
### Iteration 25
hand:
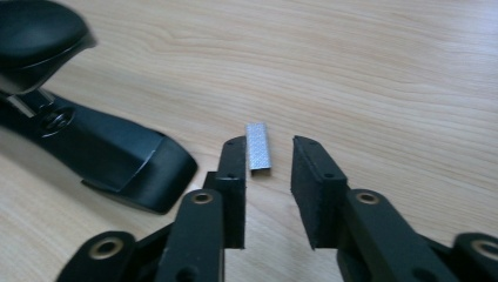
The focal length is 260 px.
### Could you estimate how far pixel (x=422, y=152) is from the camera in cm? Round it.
15

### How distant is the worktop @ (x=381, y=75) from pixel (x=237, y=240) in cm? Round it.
18

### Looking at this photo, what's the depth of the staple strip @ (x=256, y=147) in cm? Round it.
16


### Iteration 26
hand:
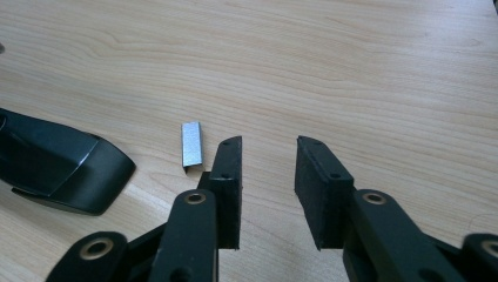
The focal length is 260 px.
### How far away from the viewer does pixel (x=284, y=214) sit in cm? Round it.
14

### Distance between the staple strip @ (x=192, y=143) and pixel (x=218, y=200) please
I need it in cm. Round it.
10

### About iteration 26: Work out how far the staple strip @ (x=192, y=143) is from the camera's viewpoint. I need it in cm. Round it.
17

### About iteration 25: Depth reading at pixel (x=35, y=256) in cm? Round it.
14

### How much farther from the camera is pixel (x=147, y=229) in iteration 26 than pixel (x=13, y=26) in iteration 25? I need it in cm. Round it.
6

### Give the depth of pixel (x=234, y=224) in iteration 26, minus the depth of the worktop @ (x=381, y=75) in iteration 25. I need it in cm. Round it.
-12

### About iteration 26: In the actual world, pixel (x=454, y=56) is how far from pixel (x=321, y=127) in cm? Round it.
15

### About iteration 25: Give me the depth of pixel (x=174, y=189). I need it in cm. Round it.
15

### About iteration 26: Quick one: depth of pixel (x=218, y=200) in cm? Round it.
8

